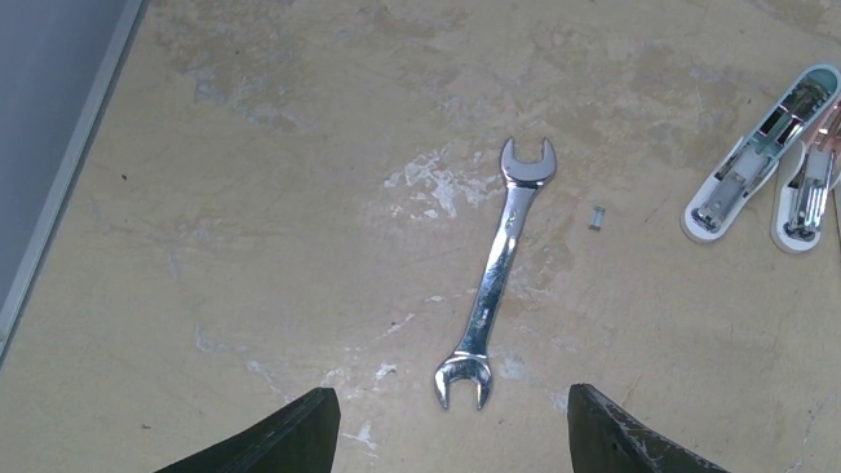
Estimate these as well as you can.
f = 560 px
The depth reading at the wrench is 322 mm.
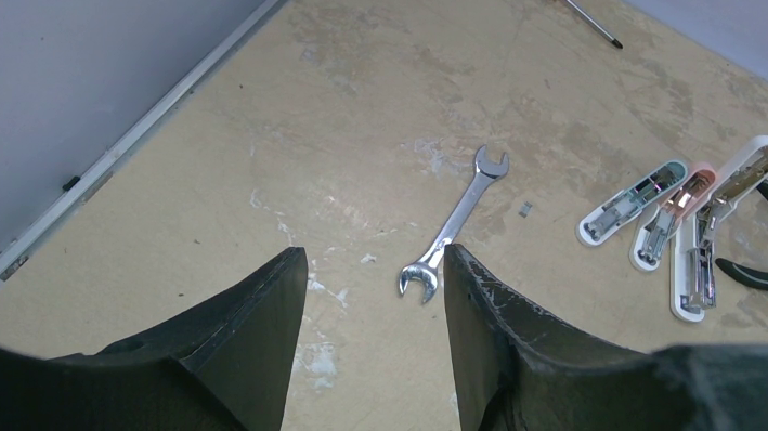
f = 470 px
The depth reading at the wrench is 393 mm.
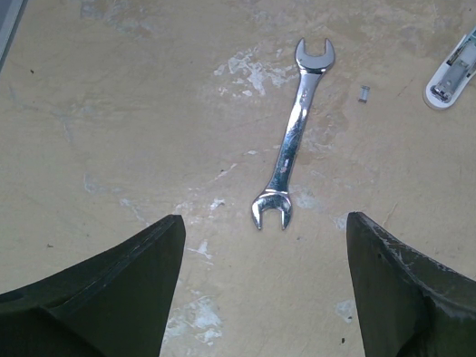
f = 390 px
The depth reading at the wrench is 321 mm.
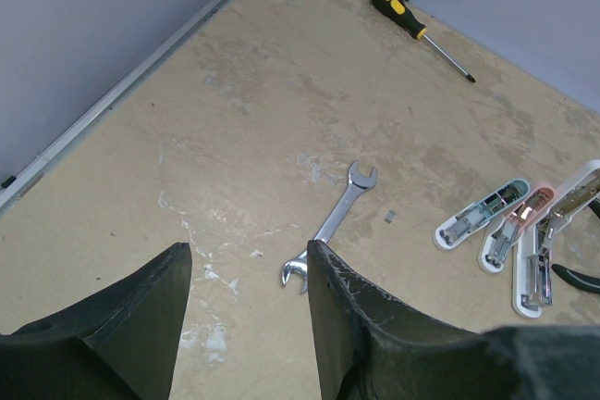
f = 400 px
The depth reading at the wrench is 448 mm.
